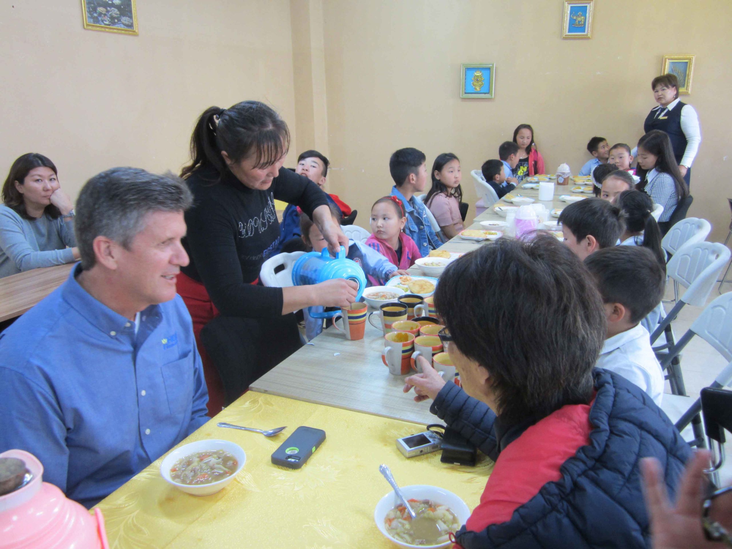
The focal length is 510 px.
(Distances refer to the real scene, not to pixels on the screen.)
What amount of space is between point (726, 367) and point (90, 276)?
5.79ft

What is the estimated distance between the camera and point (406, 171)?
349 centimetres

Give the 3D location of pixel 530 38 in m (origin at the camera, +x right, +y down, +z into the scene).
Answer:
(2.01, -2.89, 6.23)

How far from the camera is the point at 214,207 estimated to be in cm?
165

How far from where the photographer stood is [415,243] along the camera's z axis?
3359 mm

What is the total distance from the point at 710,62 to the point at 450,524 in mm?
6707

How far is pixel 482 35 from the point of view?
20.9 ft

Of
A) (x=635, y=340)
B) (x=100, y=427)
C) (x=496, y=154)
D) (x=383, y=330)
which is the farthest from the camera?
(x=496, y=154)

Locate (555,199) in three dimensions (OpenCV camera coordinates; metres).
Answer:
(1.80, -0.72, 4.83)

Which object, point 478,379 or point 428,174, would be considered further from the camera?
point 428,174

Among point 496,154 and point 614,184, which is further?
point 496,154

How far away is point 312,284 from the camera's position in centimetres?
166

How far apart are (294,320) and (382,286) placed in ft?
1.34

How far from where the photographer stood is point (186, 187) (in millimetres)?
1270

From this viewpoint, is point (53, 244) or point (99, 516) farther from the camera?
point (53, 244)

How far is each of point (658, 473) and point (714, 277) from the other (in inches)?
77.9

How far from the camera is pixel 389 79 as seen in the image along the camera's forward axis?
669cm

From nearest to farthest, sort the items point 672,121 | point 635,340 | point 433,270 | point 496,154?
point 635,340 → point 433,270 → point 672,121 → point 496,154

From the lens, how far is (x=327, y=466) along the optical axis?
109cm

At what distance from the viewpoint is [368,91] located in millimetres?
6770

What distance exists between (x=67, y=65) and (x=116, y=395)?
11.7 ft

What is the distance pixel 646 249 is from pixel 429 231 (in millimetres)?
2258

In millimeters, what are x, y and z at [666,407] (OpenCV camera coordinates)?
(1055, 467, 1787)
